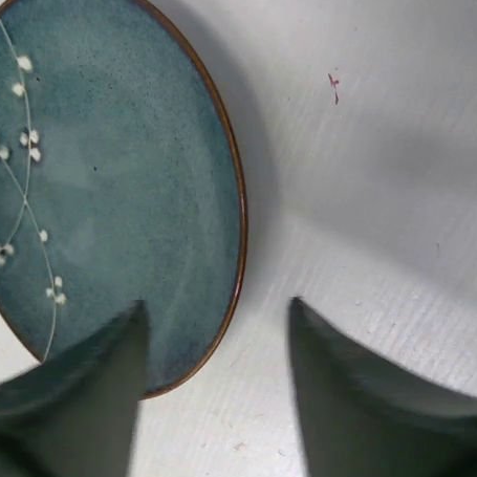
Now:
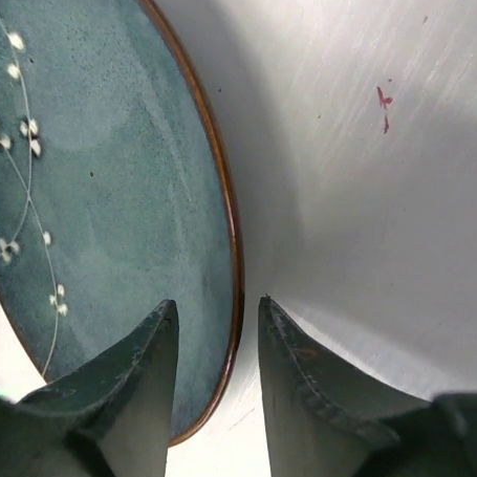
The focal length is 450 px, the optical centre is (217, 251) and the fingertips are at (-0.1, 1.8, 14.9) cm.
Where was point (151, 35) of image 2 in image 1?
[166, 44]
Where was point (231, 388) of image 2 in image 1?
[231, 330]
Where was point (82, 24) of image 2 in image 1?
[93, 45]
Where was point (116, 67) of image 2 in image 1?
[124, 76]
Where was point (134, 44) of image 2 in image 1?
[145, 55]
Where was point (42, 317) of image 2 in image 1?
[39, 309]
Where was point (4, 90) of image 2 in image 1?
[7, 107]
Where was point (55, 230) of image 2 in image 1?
[52, 227]
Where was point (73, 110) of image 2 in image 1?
[78, 117]
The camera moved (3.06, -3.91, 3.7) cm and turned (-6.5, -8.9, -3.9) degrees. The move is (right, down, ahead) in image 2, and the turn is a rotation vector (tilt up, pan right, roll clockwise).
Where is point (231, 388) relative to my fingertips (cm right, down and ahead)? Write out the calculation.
In image 1: (231, 330)
Lens distortion: small
Without the rotation = (231, 330) rotated by (6.5, 8.9, 3.9) degrees = (297, 282)
Parallax in y = 282 − 388 = -106 px
Pixels from centre = 282 − 251 = 31 px
Depth = (focal length × move down − pixels from centre × move ahead) ÷ parallax = (450 × (-3.91) − 31 × 3.7) ÷ (-106) = (-1759.5 − 114.7) ÷ (-106) = -1874.2 ÷ (-106) = 17.7 cm
Right of the camera = (x − centre x) × depth ÷ focal length = (231 − 217) × 17.7 ÷ 450 = 0.6 cm
Down from the camera = (y − centre y) × depth ÷ focal length = (388 − 251) × 17.7 ÷ 450 = 5.4 cm
From the fingertips = (right, down, depth) − fingertips = (0.6, 5.4, 17.7) − (-0.1, 1.8, 14.9) = (0.7, 3.6, 2.8) cm
Between the fingers? no
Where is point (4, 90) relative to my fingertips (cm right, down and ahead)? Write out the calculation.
In image 1: (7, 107)
Lens distortion: small
Without the rotation = (7, 107) rotated by (6.5, 8.9, 3.9) degrees = (91, 47)
Parallax in x = 91 − 4 = 87 px
Pixels from centre = 91 − 217 = -126 px
Depth = (focal length × move right − pixels from centre × move ahead) ÷ parallax = (450 × 3.06 − (-126) × 3.7) ÷ 87 = (1377 − (-466.2)) ÷ 87 = 1843.2 ÷ 87 = 21.2 cm
Right of the camera = (x − centre x) × depth ÷ focal length = (4 − 217) × 21.2 ÷ 450 = -10.0 cm
Down from the camera = (y − centre y) × depth ÷ focal length = (90 − 251) × 21.2 ÷ 450 = -7.6 cm
From the fingertips = (right, down, depth) − fingertips = (-10.0, -7.6, 21.2) − (-0.1, 1.8, 14.9) = (-9.9, -9.4, 6.3) cm
Between the fingers? no
